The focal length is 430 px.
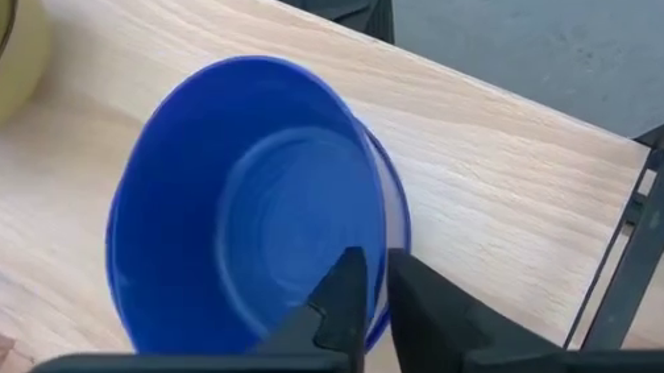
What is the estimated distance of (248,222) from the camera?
15.7 centimetres

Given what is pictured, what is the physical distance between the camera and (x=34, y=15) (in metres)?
0.204

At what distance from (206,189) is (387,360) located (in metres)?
0.108

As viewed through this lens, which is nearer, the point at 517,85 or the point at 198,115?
the point at 198,115

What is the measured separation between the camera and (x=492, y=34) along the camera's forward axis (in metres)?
1.062

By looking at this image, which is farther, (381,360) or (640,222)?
(381,360)

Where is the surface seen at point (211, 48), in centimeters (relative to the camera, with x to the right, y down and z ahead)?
(-6.4, -7.3, 22.7)

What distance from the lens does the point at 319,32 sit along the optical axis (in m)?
0.217

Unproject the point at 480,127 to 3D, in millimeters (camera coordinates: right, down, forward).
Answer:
(68, -27, 196)

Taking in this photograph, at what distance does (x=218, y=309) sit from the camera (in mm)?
151

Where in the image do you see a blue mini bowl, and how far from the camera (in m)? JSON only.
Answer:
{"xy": [245, 233], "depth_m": 0.157}

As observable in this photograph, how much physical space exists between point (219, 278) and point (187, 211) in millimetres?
27

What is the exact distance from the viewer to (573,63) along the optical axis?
1019mm

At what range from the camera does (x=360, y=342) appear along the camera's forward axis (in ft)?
0.223

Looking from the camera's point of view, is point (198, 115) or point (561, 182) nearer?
point (198, 115)

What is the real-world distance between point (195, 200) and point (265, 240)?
0.029m

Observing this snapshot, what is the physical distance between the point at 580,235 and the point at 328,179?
0.113 m

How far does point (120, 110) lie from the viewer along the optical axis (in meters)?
0.230
